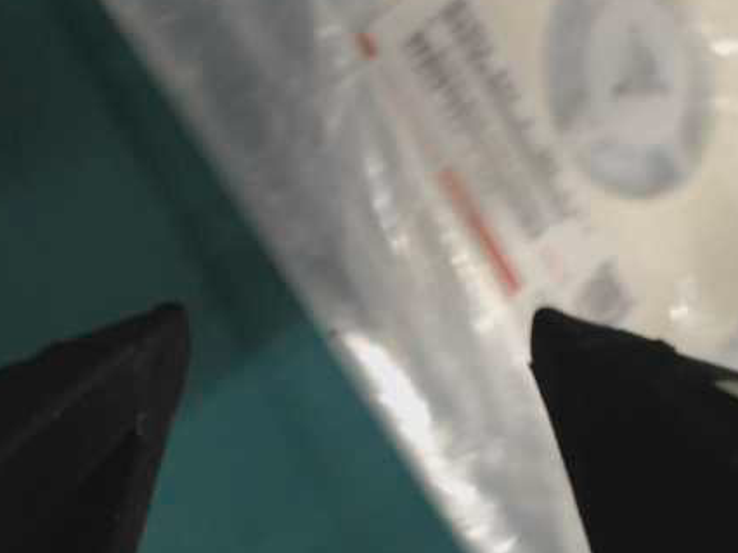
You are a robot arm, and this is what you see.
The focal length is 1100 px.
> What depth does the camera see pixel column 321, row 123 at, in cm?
It's roughly 19.0 cm from the lens.
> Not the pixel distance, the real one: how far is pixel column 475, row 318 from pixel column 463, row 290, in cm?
Somewhere around 0.6 cm.
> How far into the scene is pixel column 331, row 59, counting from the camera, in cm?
I'd estimate 19.1 cm.
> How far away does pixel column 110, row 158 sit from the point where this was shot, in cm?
The camera is 16.6 cm from pixel column 110, row 158.
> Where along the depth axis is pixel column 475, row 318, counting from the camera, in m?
The depth is 0.213 m.
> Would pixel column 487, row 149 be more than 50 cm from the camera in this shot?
no
